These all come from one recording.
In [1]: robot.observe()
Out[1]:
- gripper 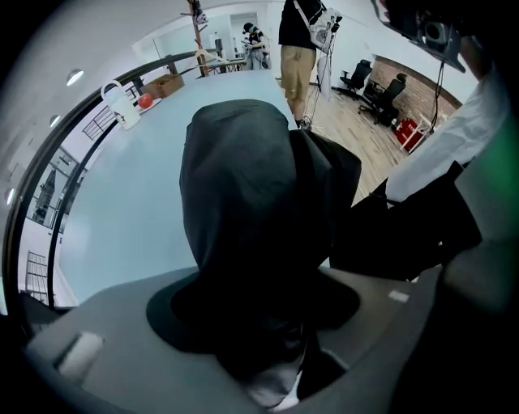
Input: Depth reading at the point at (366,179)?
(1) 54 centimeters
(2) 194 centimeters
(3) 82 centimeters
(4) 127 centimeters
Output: (4) 127 centimeters
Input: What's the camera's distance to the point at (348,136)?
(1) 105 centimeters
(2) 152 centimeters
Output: (2) 152 centimeters
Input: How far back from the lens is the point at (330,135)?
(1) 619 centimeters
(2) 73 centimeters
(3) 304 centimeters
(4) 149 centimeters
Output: (4) 149 centimeters
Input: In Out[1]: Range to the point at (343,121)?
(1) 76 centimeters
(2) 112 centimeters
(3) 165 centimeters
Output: (3) 165 centimeters
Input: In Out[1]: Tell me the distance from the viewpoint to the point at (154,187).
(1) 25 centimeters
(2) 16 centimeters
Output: (2) 16 centimeters
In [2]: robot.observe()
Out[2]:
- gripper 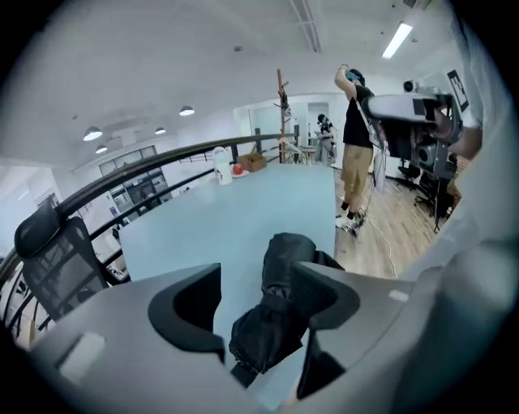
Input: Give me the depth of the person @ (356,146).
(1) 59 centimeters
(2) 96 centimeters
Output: (2) 96 centimeters
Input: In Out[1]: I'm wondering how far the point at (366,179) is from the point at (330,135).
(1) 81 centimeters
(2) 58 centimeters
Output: (1) 81 centimeters
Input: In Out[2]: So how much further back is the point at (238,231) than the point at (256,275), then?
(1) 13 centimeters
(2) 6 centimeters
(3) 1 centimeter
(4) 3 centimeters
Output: (1) 13 centimeters
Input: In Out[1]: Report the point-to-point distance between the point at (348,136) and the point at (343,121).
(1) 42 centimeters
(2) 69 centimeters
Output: (1) 42 centimeters
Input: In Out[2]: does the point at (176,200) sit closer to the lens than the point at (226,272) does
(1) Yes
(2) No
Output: (2) No
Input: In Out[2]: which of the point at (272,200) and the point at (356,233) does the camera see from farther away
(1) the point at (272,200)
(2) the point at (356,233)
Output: (2) the point at (356,233)
